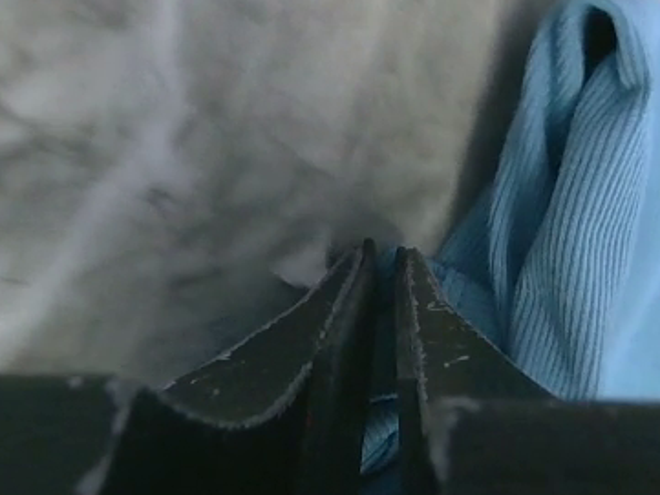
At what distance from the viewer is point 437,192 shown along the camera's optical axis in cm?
15.4

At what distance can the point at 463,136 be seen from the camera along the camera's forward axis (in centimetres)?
15.0

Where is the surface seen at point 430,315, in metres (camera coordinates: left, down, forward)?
(-0.015, 0.010, 0.104)

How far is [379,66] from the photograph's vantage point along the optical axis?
0.426 feet

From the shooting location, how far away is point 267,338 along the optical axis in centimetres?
9.7

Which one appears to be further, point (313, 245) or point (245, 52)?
point (313, 245)

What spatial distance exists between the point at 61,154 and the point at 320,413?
0.06 m

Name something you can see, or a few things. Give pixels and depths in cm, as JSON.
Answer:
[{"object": "ribbed blue cloth", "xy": [633, 229], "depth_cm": 14.2}]

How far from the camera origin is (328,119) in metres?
0.13

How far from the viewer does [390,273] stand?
0.16 meters

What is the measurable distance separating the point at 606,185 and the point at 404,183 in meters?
0.04

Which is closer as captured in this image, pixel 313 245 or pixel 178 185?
pixel 178 185

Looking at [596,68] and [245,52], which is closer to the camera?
[245,52]

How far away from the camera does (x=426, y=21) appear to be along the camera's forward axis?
0.424 feet

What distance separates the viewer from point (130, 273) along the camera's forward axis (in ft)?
0.42

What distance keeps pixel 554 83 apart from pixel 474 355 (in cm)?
7.5

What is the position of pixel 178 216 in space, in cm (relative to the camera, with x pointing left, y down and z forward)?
(2.6, -0.6, 12.6)
